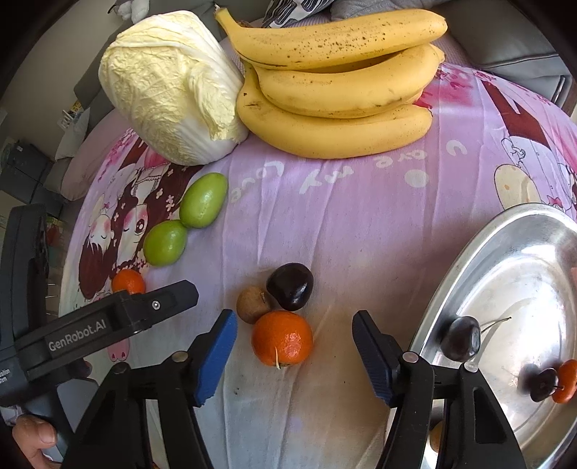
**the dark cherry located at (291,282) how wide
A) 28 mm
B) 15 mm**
A) 28 mm

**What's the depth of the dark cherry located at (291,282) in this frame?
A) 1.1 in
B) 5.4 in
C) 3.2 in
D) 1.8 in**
B) 5.4 in

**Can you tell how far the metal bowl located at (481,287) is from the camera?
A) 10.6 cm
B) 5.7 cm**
A) 10.6 cm

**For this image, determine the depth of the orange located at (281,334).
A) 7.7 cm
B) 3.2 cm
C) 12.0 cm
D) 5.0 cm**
C) 12.0 cm

